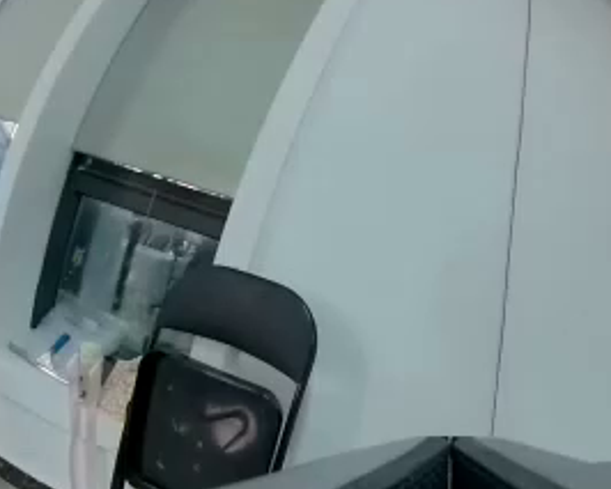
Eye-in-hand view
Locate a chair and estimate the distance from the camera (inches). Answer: (217, 386), 34.8 inches
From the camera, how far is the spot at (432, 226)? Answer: approx. 38.6 inches
